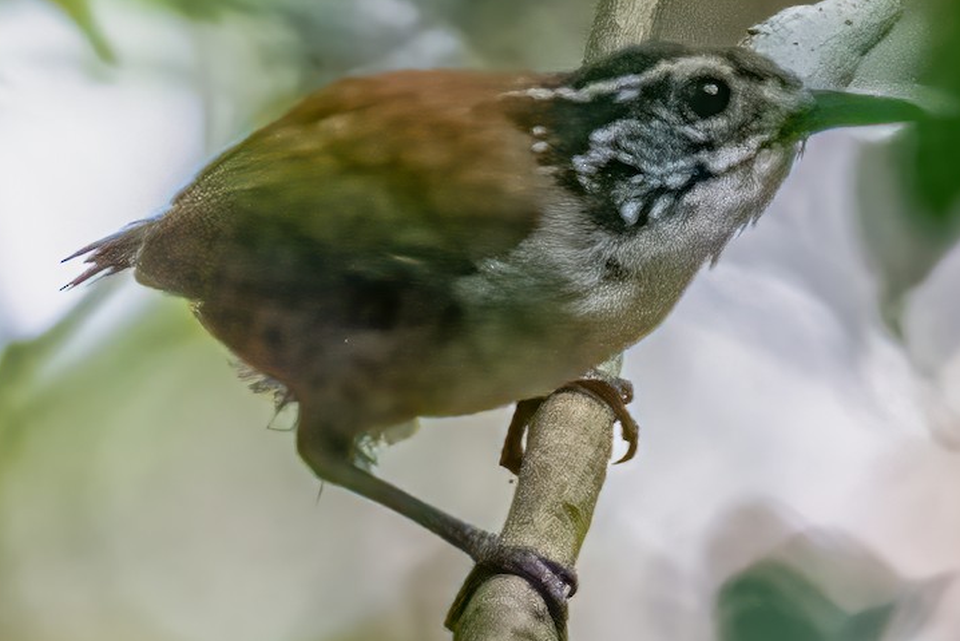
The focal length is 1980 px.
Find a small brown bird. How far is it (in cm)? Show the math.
Location: (473, 244)
Edge pixels: (76, 283), (897, 102)
Size in the image = sqrt((897 - 76)^2 + (283 - 102)^2) = 841 px
Real size: about 10.3 cm
Distance from the camera = focal length * real size / size in the image = 1980 * 10.3 / 841 = 24.2 cm
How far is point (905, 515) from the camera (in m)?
0.30
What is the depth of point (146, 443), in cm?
25.6
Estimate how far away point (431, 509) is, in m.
0.28
